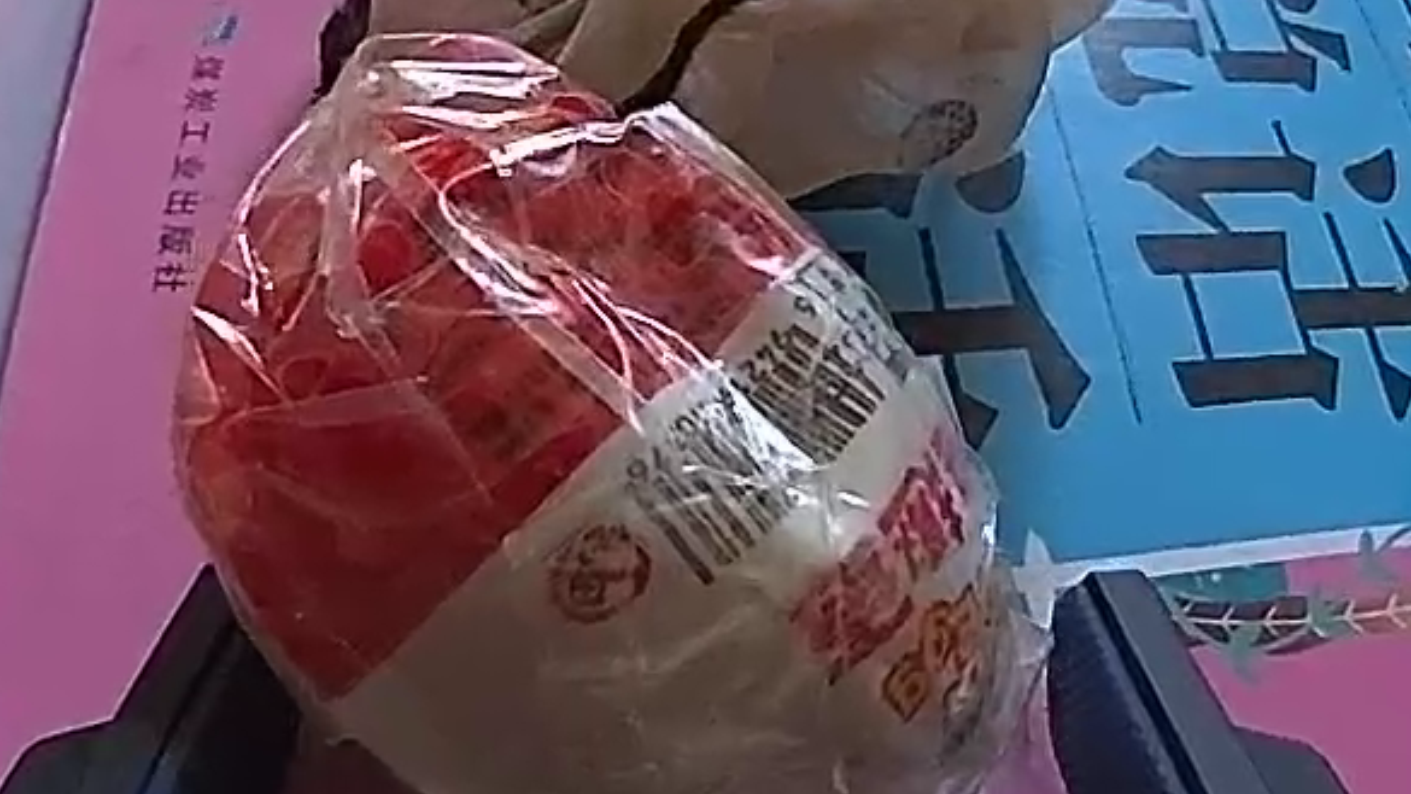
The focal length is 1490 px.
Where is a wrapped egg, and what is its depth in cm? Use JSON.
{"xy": [589, 488], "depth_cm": 8.6}
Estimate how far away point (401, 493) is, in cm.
8.7
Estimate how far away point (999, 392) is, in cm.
15.0
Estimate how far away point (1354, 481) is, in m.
0.14
